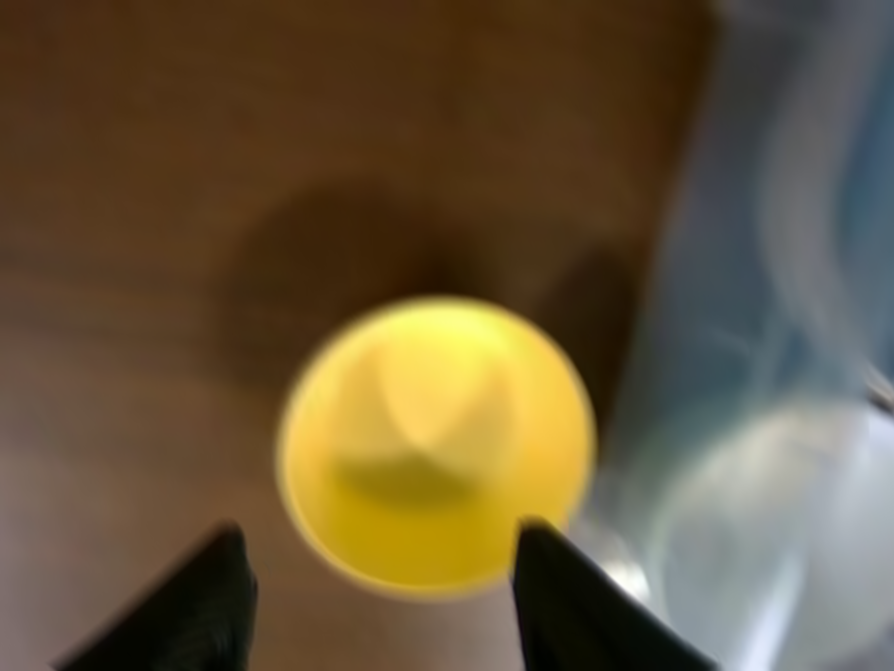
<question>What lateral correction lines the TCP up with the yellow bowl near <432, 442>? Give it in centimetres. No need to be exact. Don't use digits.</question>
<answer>right two centimetres</answer>
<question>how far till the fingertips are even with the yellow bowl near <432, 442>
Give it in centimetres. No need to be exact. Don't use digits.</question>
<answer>sixteen centimetres</answer>
